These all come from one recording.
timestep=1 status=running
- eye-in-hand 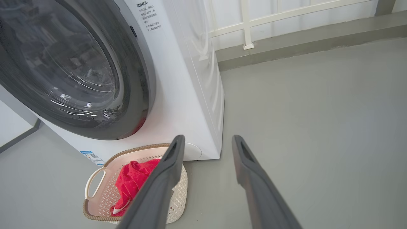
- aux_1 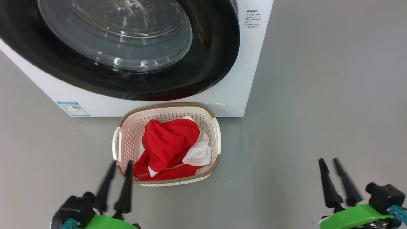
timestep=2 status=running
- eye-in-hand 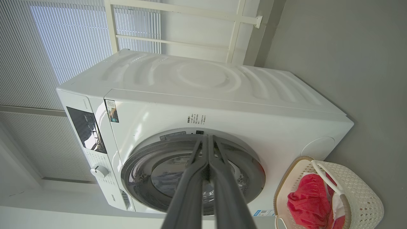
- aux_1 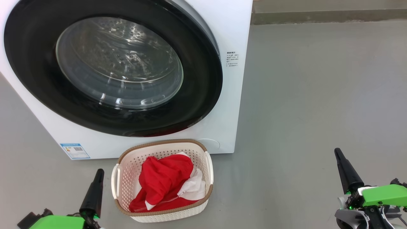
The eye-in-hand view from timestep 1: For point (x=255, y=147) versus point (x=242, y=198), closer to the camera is point (x=242, y=198).
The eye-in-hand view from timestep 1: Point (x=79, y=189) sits 0.702 meters from the camera.
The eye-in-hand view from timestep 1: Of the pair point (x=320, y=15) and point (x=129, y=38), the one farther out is point (x=320, y=15).
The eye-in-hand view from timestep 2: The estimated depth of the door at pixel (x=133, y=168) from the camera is 0.458 meters.
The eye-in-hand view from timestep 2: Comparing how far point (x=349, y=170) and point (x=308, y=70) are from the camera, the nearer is point (x=349, y=170).
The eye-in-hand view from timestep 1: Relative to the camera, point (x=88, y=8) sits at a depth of 0.263 meters.
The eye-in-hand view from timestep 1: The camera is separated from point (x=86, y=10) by 0.266 meters.
